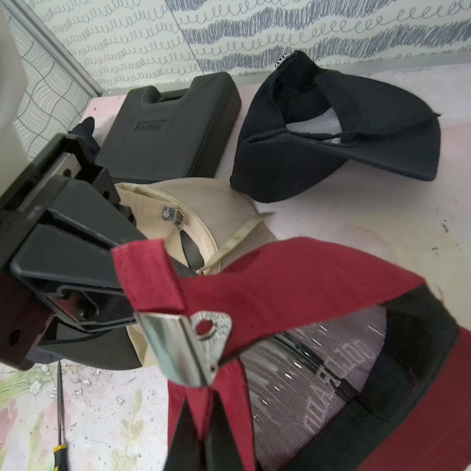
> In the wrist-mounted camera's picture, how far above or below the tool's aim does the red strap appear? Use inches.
up 1.9 inches
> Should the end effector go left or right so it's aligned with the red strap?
left
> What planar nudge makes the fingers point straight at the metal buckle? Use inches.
left 0.2 inches / up 1.3 inches
